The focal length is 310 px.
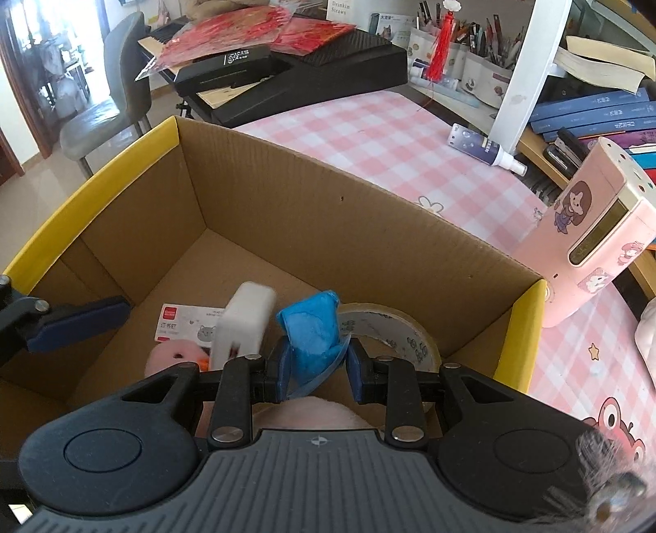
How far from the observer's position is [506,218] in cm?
29.4

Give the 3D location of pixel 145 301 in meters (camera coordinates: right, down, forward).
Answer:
(-0.141, 0.024, 0.222)

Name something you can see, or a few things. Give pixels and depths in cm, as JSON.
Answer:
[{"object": "blurred white block", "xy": [246, 324], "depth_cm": 17.2}, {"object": "spray bottle", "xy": [484, 150], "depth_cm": 33.0}, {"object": "small staple packet", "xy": [185, 322], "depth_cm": 19.8}, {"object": "pink checked tablecloth", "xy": [369, 135], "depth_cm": 35.6}, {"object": "cardboard box", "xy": [328, 213], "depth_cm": 16.2}, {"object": "crumpled blue cloth-like wad", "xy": [314, 332], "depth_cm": 13.1}]

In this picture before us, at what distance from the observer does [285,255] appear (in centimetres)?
22.0

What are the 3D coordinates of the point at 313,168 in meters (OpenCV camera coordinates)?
(-0.002, -0.051, 0.145)

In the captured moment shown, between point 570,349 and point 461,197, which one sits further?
point 461,197

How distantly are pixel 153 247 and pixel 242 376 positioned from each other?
0.565 feet

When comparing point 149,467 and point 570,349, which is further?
point 570,349

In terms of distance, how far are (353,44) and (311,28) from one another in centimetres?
10.7

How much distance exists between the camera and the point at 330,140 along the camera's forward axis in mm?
347

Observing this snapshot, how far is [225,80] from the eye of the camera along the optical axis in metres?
0.39

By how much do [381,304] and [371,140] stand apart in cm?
24.4

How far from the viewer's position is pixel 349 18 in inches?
19.64

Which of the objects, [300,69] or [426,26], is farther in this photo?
[426,26]

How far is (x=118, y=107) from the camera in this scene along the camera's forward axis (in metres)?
1.00

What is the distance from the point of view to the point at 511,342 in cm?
11.2

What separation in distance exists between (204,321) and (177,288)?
5.2cm

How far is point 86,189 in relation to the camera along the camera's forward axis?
132 millimetres
